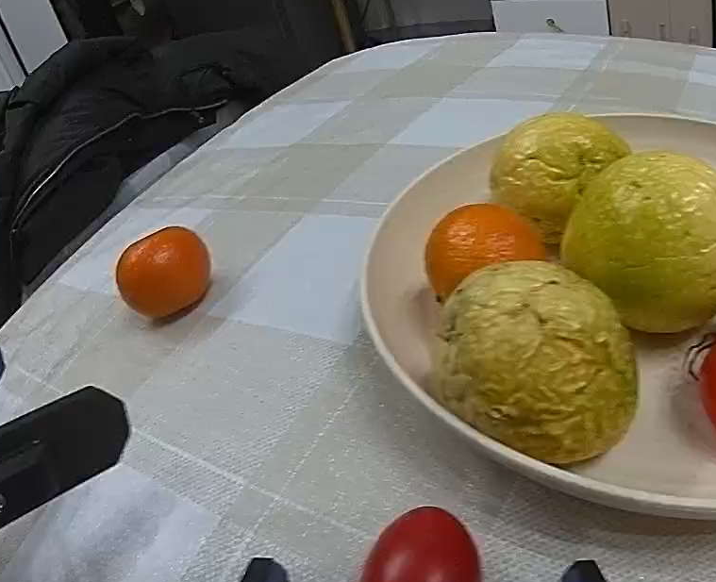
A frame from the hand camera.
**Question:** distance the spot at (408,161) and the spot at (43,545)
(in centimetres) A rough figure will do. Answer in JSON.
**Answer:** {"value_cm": 25}

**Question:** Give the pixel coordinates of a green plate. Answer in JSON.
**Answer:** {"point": null}

